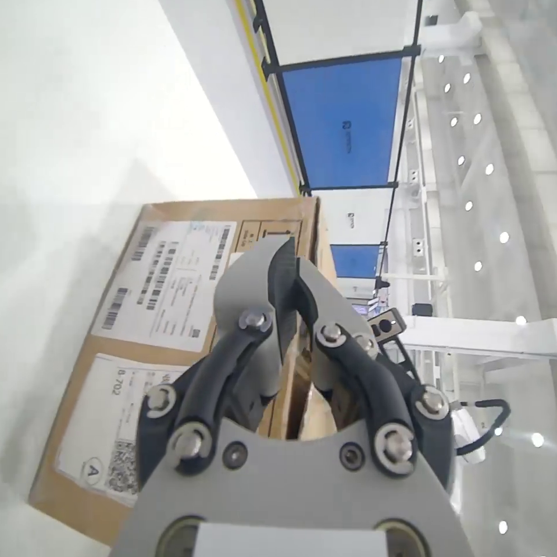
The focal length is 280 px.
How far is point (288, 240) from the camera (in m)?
0.121
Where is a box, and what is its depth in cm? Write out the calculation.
Pixel: (153, 322)
Opposite edges: (32, 505), (256, 200)
Apparent span = √((256 - 32)² + (505 - 200)²) = 378 px
True span ≈ 25.2 cm
Depth = focal length · true span / apparent span = 280 · 25.2 / 378 = 18.7 cm
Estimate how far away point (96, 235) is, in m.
0.209
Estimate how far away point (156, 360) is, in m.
0.187
